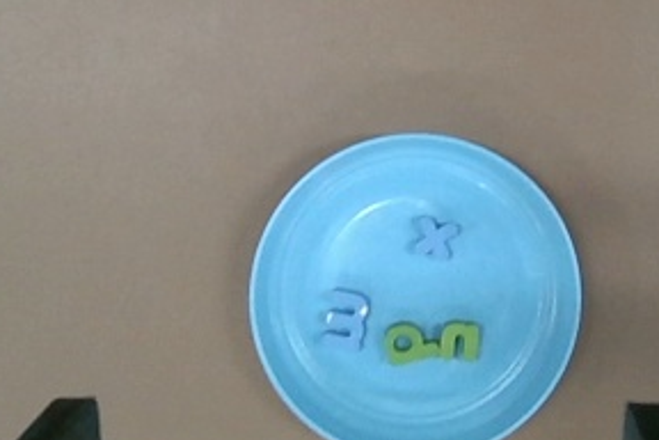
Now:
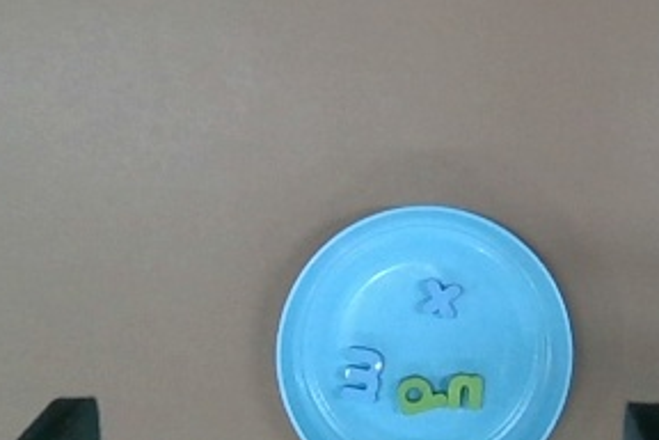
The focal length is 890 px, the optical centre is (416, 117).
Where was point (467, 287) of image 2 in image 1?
[466, 226]
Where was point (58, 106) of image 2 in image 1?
[8, 14]
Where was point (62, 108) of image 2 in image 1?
[13, 17]
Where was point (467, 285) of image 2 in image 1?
[466, 223]
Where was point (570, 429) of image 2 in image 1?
[576, 385]
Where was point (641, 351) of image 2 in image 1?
[657, 302]
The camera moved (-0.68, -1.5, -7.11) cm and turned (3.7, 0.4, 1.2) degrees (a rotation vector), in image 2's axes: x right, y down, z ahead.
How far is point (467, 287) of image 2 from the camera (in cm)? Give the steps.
Same point in image 1: (466, 226)
Lens distortion: small
With the camera's turn undone = (466, 226) rotated by (-3.7, -0.4, -1.2) degrees = (463, 284)
Shift in x = 463 - 467 = -4 px, too small to triangulate
Depth ≈ 62.1 cm
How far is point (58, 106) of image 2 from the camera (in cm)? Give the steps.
Same point in image 1: (8, 14)
Lens distortion: small
With the camera's turn undone = (8, 14) rotated by (-3.7, -0.4, -1.2) degrees = (1, 80)
Shift in x = 1 - 58 = -57 px
Pixels from centre = 1 - 416 = -415 px
Depth = (focal length × move right - pixels from centre × move ahead) / shift = (890 × (-0.68) - (-415) × (-7.11)) / (-57) = (-605.2 - 2950.65) / (-57) = -3555.85 / (-57) = 62.4 cm
